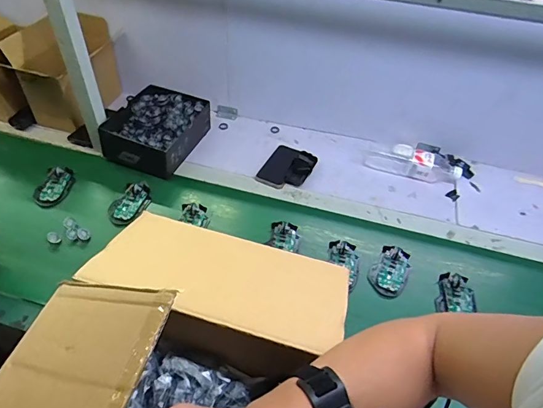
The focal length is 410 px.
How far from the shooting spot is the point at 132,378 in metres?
0.363

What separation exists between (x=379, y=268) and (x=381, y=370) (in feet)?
1.471

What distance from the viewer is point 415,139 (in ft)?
3.597

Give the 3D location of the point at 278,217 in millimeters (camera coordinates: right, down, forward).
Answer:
(14, 30, 906)

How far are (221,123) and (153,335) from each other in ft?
2.730

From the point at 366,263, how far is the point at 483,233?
0.289 meters

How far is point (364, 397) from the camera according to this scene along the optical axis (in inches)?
15.16

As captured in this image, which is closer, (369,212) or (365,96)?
(369,212)

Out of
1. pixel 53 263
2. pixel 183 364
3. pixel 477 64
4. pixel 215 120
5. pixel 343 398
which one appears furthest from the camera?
pixel 215 120

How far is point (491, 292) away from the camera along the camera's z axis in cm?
80.3

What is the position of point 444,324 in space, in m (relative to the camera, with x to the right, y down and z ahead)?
(0.170, 0.118, 0.406)

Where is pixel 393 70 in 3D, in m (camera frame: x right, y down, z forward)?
(0.291, -0.318, 0.979)

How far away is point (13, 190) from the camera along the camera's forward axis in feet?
3.028

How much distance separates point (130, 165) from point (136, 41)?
37.2 centimetres

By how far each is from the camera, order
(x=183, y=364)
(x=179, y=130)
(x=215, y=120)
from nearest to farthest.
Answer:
(x=183, y=364) → (x=179, y=130) → (x=215, y=120)

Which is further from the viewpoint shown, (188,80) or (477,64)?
(188,80)

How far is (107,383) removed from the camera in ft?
1.200

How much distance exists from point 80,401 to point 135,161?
2.196 ft

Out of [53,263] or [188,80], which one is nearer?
[53,263]

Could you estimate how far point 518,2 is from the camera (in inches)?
30.16

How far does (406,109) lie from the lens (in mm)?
1039

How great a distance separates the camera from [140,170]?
96.7cm

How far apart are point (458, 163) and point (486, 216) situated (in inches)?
6.23
